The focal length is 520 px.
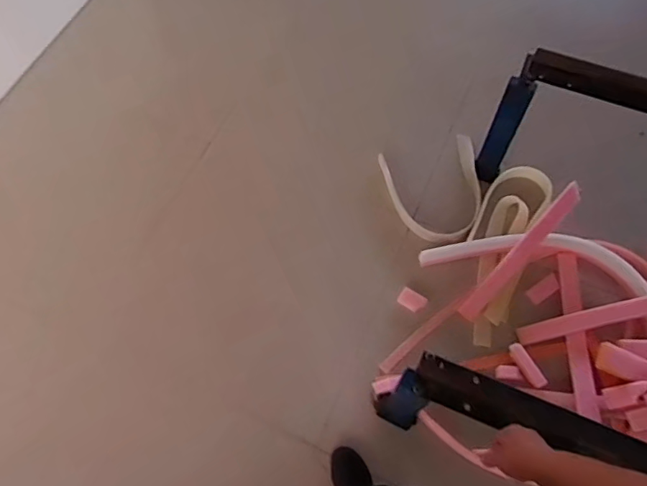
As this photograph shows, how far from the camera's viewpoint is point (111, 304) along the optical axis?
1.605 metres

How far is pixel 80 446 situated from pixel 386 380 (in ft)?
2.783

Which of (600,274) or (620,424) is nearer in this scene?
(620,424)

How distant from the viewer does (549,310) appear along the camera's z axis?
62.56 inches

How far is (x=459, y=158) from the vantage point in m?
1.868

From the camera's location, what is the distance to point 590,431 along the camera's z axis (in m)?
0.991

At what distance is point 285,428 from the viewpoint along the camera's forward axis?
59.80 inches

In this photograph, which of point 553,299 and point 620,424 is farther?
point 553,299

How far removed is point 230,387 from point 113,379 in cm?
33.6

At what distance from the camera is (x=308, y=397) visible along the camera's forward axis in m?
1.529

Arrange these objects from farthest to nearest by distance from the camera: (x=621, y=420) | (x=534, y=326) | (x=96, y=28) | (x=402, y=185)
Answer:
(x=96, y=28) → (x=402, y=185) → (x=534, y=326) → (x=621, y=420)

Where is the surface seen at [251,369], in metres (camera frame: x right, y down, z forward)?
(-0.216, 0.384, 1.567)

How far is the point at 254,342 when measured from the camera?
158.6 cm

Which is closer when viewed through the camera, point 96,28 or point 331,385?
point 331,385

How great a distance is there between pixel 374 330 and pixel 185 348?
1.892ft

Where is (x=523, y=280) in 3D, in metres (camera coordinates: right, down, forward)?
(0.615, 0.116, 1.593)

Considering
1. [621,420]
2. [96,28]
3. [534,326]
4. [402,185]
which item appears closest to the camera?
[621,420]

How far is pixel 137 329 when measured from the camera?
155.7 cm

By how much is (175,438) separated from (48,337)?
1.618 ft

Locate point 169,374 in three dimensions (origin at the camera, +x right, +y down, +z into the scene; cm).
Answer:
(-46.1, 39.2, 154.9)

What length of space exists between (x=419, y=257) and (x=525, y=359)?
0.432 metres

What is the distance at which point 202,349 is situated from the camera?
1.574 m

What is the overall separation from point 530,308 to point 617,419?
1.220 ft
